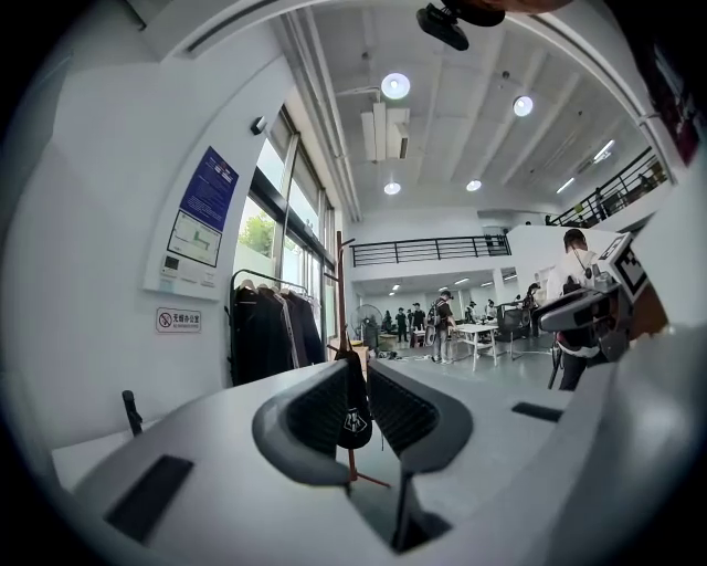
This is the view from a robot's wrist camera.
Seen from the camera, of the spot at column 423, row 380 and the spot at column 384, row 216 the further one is the spot at column 384, row 216.
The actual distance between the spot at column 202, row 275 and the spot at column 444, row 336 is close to 389 centimeters.
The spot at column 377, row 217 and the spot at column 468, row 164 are 366 centimeters apart.
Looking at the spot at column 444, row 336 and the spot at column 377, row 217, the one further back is the spot at column 377, row 217.
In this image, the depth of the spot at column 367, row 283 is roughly 557 centimeters.
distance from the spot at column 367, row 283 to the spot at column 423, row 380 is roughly 551 centimeters
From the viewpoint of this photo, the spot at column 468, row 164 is 417 centimeters away.
